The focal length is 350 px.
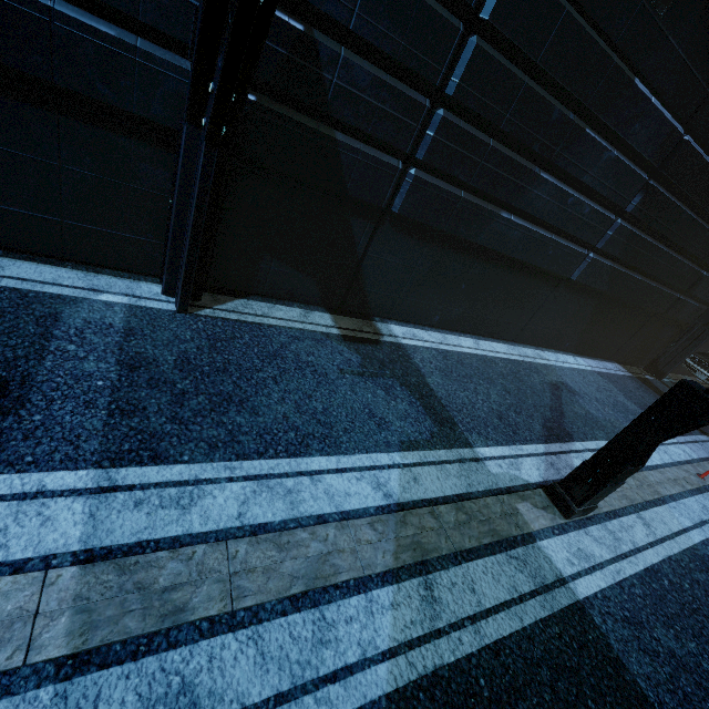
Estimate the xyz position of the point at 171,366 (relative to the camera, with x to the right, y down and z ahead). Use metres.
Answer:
(-2.37, 0.15, 4.57)

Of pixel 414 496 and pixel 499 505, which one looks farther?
pixel 499 505

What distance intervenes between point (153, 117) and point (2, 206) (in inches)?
92.6

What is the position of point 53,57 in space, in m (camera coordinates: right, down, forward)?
(-3.27, -3.23, 3.85)

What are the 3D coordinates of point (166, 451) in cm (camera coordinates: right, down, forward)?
(-193, 100, 365)

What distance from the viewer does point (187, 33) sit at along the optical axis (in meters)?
4.08

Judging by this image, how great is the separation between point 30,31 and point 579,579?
887 cm

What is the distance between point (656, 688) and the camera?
3775mm

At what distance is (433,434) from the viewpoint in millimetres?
5664

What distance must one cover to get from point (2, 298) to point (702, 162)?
13635mm

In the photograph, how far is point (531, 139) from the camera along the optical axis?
21.1 feet

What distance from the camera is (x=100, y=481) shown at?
3176 mm

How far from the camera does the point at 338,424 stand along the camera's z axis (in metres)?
4.97

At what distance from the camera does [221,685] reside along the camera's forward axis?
2469 millimetres

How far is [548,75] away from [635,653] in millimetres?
8160

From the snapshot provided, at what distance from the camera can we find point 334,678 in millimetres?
2748

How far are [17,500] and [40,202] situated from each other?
13.3 ft

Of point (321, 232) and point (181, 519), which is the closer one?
point (181, 519)

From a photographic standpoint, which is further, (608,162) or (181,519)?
(608,162)

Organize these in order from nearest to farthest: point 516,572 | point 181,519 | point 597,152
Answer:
point 181,519, point 516,572, point 597,152

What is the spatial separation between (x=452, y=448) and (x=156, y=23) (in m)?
6.59

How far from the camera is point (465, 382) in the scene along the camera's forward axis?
752 centimetres

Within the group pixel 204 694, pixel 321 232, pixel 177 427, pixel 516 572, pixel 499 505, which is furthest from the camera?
pixel 321 232
